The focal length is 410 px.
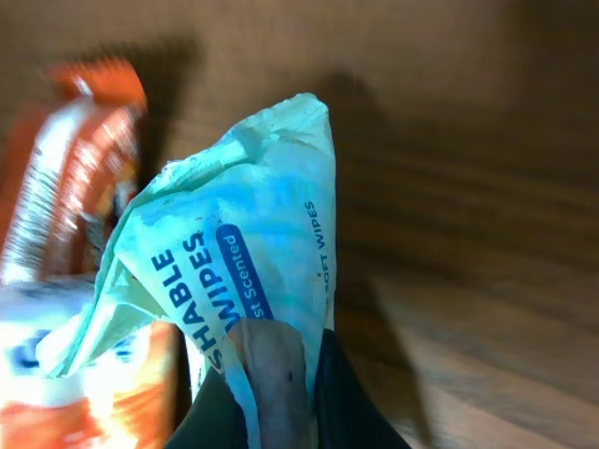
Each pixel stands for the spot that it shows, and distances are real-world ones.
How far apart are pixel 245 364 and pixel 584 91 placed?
111mm

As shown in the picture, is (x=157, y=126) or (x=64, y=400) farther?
(x=157, y=126)

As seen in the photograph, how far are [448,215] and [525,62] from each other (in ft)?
0.149

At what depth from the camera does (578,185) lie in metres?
0.112

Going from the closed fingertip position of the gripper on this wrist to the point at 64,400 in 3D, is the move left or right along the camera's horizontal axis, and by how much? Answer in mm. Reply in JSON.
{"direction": "left", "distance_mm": 59}

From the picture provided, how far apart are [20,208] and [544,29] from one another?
0.510 feet

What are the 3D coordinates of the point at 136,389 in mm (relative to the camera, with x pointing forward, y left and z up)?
(111, 46, -47)

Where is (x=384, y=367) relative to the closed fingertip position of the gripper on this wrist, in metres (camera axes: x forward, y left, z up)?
(0.029, -0.033, -0.008)

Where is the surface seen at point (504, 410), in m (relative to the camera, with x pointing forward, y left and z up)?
(0.119, -0.058, -0.053)

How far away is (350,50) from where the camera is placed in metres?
0.120

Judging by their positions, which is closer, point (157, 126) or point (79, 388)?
point (79, 388)

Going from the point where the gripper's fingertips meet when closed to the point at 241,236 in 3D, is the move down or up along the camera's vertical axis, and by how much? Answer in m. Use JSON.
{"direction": "up", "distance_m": 0.032}

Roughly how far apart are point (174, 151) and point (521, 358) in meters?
0.121

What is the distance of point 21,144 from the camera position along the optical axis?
0.383 ft

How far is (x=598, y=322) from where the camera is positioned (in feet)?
0.372

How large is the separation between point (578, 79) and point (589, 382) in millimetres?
81

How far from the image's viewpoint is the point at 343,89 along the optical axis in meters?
0.121

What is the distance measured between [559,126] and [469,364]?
0.070 metres

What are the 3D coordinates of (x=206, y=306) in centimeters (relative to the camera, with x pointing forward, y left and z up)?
(7.8, 1.8, -1.6)

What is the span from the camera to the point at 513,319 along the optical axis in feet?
0.384

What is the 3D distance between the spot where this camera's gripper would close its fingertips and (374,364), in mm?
43

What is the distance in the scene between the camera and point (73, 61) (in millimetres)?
137

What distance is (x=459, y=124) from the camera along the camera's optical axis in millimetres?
117

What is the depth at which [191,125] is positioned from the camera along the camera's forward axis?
0.130 metres
